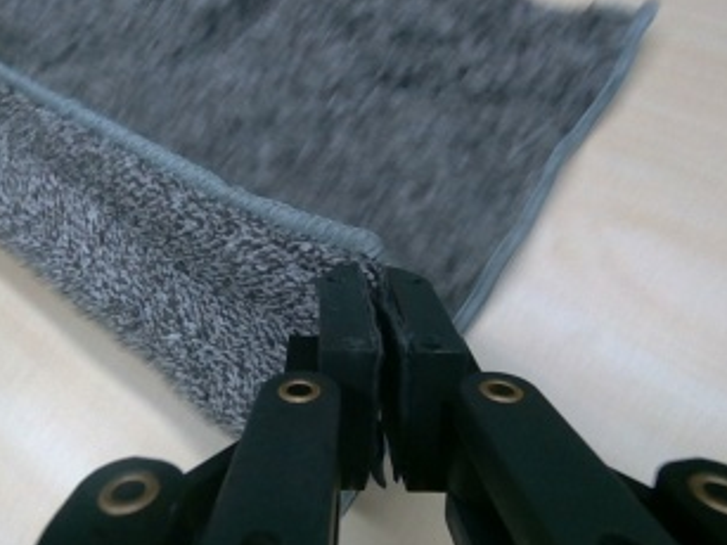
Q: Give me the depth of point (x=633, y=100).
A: 188 mm
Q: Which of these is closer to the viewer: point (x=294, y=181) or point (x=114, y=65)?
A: point (x=294, y=181)
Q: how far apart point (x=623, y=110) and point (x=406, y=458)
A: 162 mm
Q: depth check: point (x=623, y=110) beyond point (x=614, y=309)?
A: yes
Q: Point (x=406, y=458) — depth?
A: 77 mm
